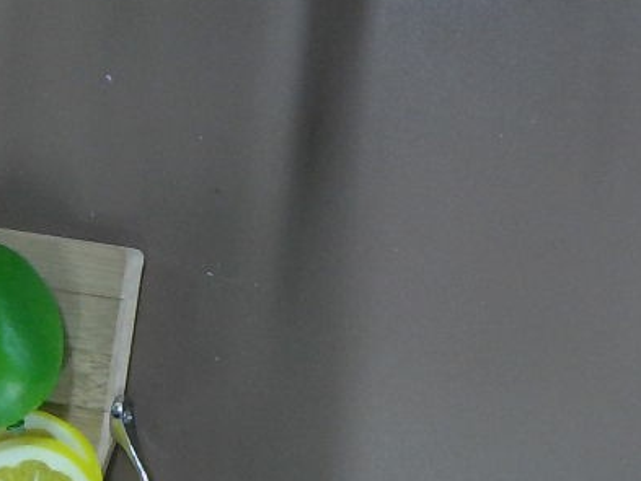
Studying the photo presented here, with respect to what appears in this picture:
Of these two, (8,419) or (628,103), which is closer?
(8,419)

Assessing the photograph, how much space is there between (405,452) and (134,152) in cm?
16.9

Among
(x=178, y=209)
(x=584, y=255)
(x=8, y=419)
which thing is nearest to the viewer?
(x=8, y=419)

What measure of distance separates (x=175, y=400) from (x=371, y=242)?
0.345 ft

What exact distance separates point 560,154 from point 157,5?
17.9 centimetres

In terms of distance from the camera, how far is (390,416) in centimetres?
30.9

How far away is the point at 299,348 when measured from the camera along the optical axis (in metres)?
0.315

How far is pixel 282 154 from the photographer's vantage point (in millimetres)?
319

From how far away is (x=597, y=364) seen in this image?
0.299 m

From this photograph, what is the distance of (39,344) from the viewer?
28.0cm

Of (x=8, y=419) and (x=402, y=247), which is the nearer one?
(x=8, y=419)

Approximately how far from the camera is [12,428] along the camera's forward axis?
0.294 meters

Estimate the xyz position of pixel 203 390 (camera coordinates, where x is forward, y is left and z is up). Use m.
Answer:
(0.319, 0.049, -0.063)

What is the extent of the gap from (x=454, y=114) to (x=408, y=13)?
0.046m

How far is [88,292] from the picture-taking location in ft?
1.016

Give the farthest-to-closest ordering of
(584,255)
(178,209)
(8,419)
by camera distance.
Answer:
(178,209) > (584,255) > (8,419)

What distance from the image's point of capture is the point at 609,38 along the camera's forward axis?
30.4 cm

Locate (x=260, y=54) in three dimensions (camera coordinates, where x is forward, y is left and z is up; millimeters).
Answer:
(322, 25, 77)

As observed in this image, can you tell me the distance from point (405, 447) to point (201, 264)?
0.114m

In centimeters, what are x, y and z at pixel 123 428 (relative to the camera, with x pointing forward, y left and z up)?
(31.3, 7.9, -7.6)

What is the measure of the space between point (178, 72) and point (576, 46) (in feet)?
0.544

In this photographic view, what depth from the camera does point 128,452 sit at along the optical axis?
0.315 metres
